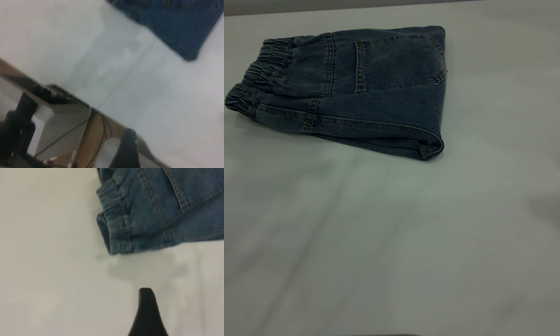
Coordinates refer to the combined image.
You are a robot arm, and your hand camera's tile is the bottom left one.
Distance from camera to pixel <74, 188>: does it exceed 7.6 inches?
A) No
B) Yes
B) Yes
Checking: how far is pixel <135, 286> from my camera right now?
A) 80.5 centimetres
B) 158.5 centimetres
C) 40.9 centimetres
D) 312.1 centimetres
C) 40.9 centimetres
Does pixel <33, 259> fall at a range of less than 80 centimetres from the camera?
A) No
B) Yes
B) Yes
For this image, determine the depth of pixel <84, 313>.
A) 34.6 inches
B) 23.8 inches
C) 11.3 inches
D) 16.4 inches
D) 16.4 inches
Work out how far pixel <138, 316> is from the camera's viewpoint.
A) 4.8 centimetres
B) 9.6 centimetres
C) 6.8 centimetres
B) 9.6 centimetres
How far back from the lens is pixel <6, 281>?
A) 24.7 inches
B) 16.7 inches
B) 16.7 inches
